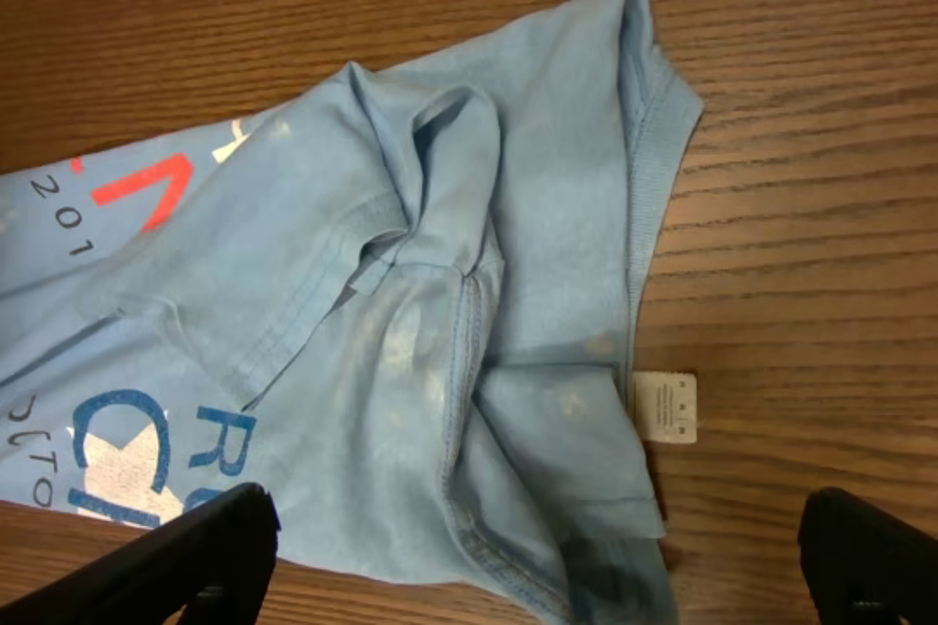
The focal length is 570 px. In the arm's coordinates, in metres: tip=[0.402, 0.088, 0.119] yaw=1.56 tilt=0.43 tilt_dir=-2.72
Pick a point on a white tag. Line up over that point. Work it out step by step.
White tag: pixel (664, 389)
Where the gripper would land: (599, 388)
Offset right in the image ≈ 0.024 m
Offset up in the image ≈ 0.001 m
Image right, in the arm's axes = (cos(yaw), sin(yaw)) = (cos(1.56), sin(1.56)) = (0.011, 1.000)
Image up, in the arm's axes = (-sin(yaw), cos(yaw)) = (-1.000, 0.011)
Move = offset right × image right + offset up × image up = 0.024 × (0.011, 1.000) + 0.001 × (-1.000, 0.011) = (-0.001, 0.024) m
New position = tip + move = (0.402, 0.088) + (-0.001, 0.024) = (0.401, 0.112) m
Length of the move = √((-0.001)² + 0.024²) = 0.024 m
Lined up already (within 0.02 m)? 0.024 ≥ 0.02, so no
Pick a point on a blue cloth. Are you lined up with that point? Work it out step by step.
Blue cloth: pixel (317, 285)
Where the gripper would land: (599, 388)
Offset right in the image ≈ -0.123 m
Offset up in the image ≈ 0.040 m
Image right, in the arm's axes = (cos(yaw), sin(yaw)) = (cos(1.56), sin(1.56)) = (0.011, 1.000)
Image up, in the arm's axes = (-sin(yaw), cos(yaw)) = (-1.000, 0.011)
Move = offset right × image right + offset up × image up = -0.123 × (0.011, 1.000) + 0.040 × (-1.000, 0.011) = (-0.041, -0.123) m
New position = tip + move = (0.402, 0.088) + (-0.041, -0.123) = (0.361, -0.035) m
Length of the move = √((-0.041)² + (-0.123)²) = 0.130 m
Lined up (within 0.02 m)? 0.130 ≥ 0.02, so no
